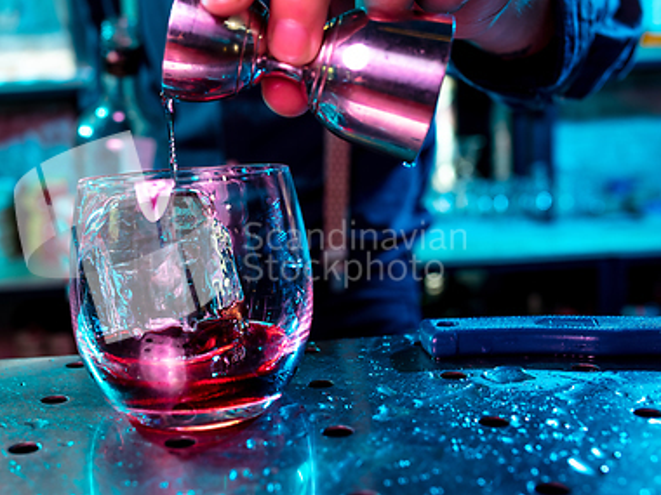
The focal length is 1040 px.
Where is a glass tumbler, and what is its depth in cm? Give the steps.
Position in the image: (192, 290)
Endpoints: (188, 429), (192, 169)
Size in the image = sqrt((192 - 188)**2 + (429 - 169)**2) = 260 px
Physical size ~ 8.4 cm
Depth = focal length * physical size / size in the image = 1040 * 8.4 / 260 = 33.6 cm
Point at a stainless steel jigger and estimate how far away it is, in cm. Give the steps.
Position in the image: (338, 79)
Endpoints: (167, 40), (439, 89)
Size in the image = sqrt((439 - 167)**2 + (89 - 40)**2) = 276 px
Physical size ~ 9.3 cm
Depth = focal length * physical size / size in the image = 1040 * 9.3 / 276 = 35.0 cm
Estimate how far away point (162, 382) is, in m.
0.330
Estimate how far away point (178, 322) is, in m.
0.333
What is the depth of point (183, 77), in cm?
36.1
